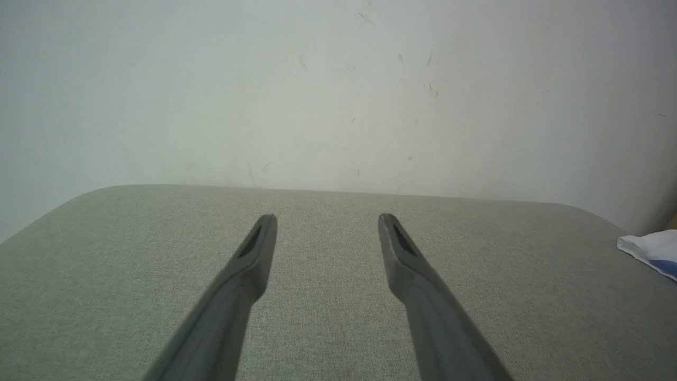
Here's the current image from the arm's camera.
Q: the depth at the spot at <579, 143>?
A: 66.7 centimetres
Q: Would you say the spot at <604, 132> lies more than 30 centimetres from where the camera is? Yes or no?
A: Yes
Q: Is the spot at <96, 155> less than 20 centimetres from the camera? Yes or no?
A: No
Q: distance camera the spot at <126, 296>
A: 24.6 centimetres
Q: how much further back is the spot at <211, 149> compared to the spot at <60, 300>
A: 35.4 centimetres
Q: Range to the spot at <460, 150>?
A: 64.6 centimetres
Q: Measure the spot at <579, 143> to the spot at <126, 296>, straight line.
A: 96.7 centimetres
